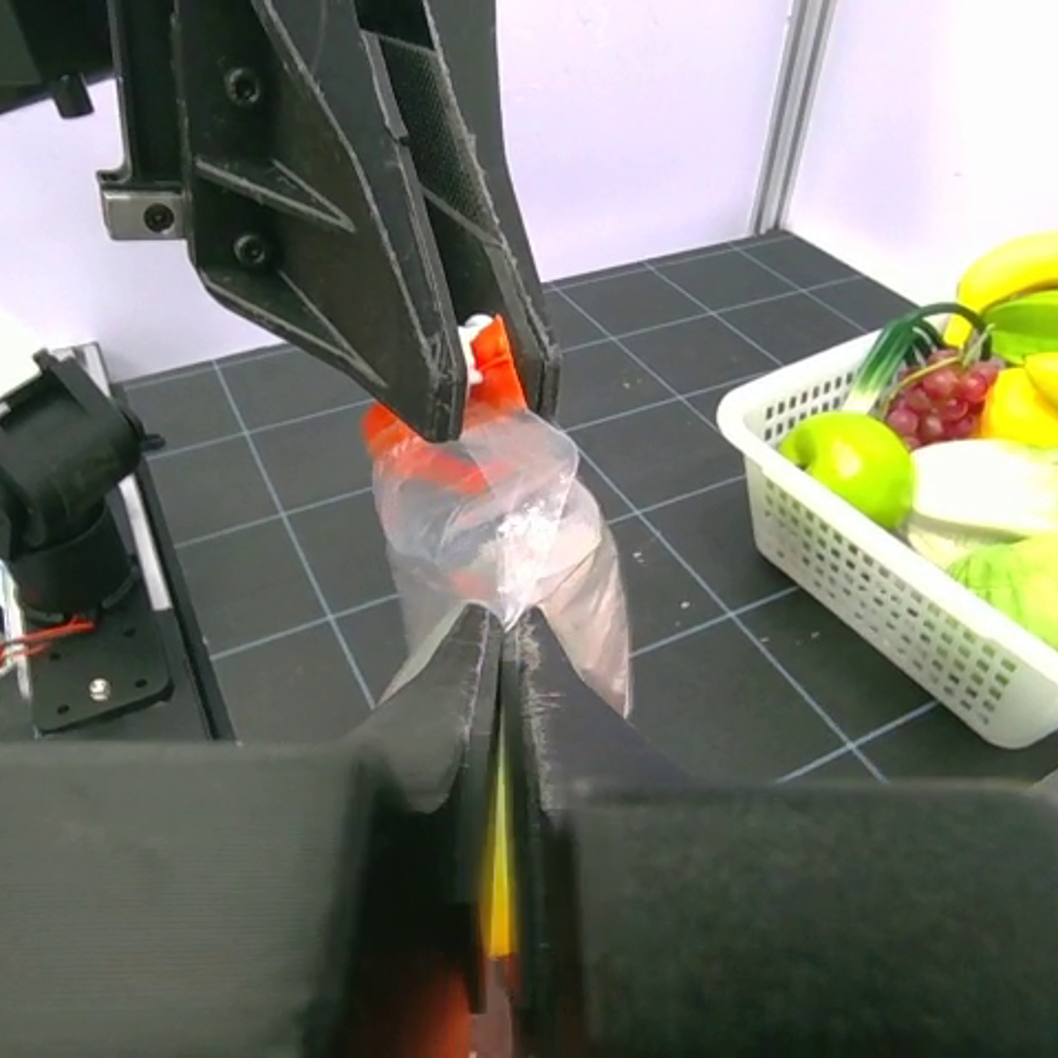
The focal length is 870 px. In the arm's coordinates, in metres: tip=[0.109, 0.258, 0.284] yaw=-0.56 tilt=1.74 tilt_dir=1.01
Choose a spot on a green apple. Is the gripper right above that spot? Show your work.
Green apple: at (854, 452)
Going straight down, the gripper lands at: (500, 632)
Error right in the image ≈ 0.188 m
Error up in the image ≈ 0.287 m
Image right, in the arm's axes = (cos(yaw), sin(yaw)) = (cos(-0.56), sin(-0.56)) = (0.847, -0.531)
Image up, in the arm's axes = (-sin(yaw), cos(yaw)) = (0.531, 0.847)
Move = error right × image right + error up × image up = 0.188 × (0.847, -0.531) + 0.287 × (0.531, 0.847) = (0.312, 0.143) m
Target = tip + move = (0.109, 0.258) + (0.312, 0.143) = (0.421, 0.401) m
Length of the move = √(0.312² + 0.143²) = 0.343 m
Lined up (within 0.02 m)? 0.343 ≥ 0.02, so no
